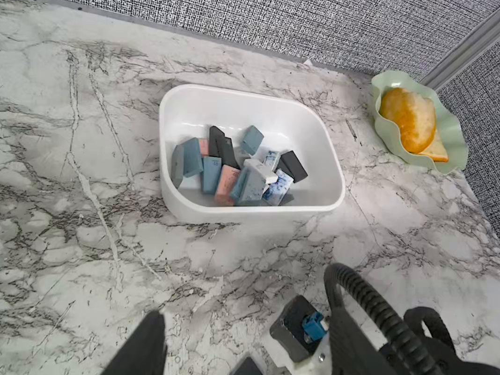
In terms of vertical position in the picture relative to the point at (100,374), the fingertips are further up.
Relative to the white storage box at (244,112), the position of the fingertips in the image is lower.
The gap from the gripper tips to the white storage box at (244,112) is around 37 cm.
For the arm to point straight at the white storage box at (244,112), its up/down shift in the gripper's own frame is 7 cm down.
